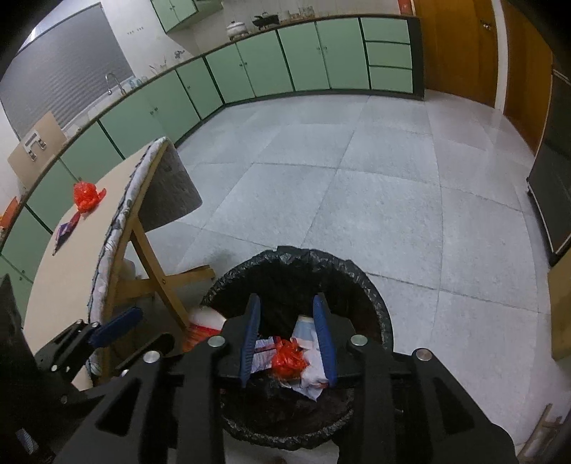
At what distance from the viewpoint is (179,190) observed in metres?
0.592

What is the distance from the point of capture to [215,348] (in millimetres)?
78

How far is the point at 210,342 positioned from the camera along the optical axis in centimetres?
8.1

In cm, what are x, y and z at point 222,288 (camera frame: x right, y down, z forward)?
(-11.7, 8.5, 39.1)

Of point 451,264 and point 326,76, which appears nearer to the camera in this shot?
point 451,264

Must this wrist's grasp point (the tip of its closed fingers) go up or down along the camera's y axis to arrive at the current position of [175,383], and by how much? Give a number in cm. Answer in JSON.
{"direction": "down", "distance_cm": 1.9}

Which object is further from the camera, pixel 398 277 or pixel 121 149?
pixel 121 149

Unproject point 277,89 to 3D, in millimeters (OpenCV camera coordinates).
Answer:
(-79, -1535, 1798)

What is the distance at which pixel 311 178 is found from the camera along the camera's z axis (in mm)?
981

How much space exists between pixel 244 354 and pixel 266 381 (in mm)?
398

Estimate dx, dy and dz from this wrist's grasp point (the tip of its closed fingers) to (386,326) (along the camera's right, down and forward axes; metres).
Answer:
(0.148, 0.086, 0.155)

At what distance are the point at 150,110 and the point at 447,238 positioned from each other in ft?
7.472

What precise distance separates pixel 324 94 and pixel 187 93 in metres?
1.365

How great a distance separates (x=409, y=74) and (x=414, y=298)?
5.690ft

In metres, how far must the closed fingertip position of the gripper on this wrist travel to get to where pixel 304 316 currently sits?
0.397

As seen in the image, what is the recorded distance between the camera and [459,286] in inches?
20.70

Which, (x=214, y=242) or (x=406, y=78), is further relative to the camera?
(x=406, y=78)

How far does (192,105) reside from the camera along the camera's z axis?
5.940ft

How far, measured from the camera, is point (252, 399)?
329 mm

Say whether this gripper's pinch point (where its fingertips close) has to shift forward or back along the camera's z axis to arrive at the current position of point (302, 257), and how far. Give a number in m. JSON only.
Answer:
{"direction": "forward", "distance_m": 0.253}

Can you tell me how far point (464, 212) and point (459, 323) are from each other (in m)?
0.462

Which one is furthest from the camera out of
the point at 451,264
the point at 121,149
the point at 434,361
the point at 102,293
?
the point at 121,149

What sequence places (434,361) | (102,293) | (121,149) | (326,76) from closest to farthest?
1. (434,361)
2. (102,293)
3. (121,149)
4. (326,76)

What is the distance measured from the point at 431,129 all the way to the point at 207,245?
1470mm

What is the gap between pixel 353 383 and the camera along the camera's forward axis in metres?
0.070

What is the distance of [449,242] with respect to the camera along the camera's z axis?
2.034ft

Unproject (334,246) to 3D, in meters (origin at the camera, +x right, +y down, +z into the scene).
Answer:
(0.167, 0.011, 0.742)
